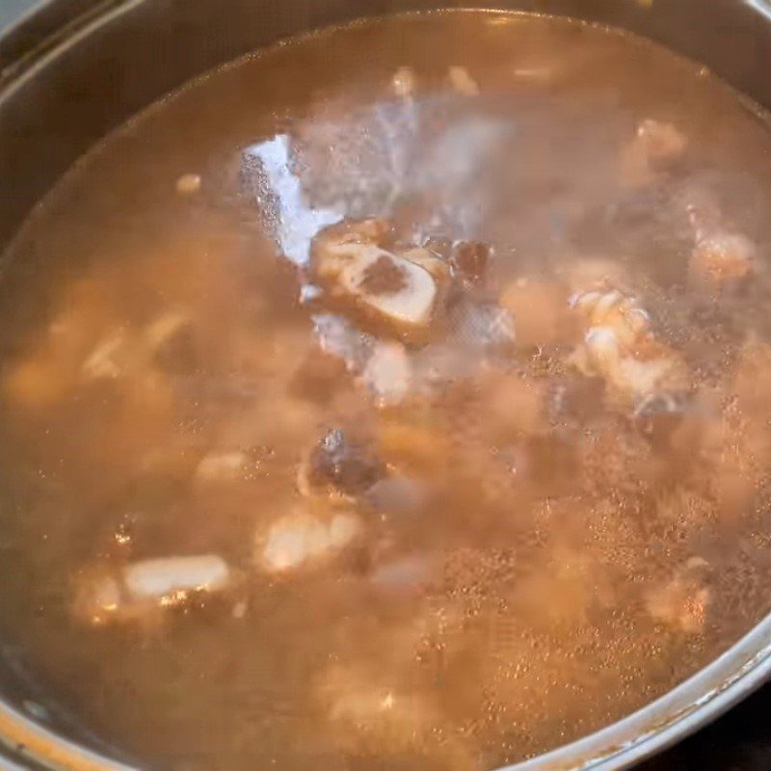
Not the pixel distance, the real one: how far is the point at (309, 644) from the chunk of meat at (146, 587), in cm?
about 6.7 centimetres
Determine whether the chunk of meat at (146, 587) is located at a distance greater than 30 centimetres from the camera. Reply YES or NO.
YES
Which sits in front relative to the camera, the point at (58, 175) or the point at (728, 354)?
the point at (728, 354)
How far is the point at (116, 241) away from the point at (728, 354), in cm?
about 26.8 centimetres
Would the point at (309, 644) be farther from the viewpoint than the point at (116, 241)? Reply YES or NO.
NO
